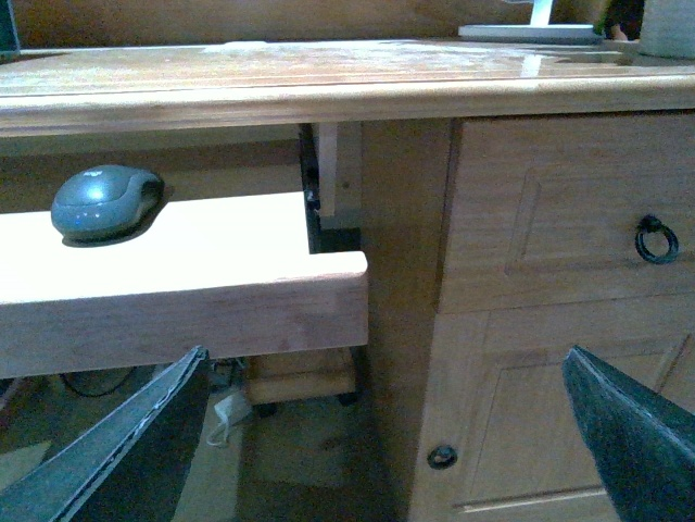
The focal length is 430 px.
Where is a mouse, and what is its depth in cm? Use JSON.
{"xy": [103, 202], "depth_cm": 26.2}
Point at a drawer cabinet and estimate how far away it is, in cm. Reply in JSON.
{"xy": [554, 218], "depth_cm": 39.1}
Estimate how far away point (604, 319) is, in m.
0.47
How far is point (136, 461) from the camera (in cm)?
7.2
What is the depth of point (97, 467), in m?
0.07
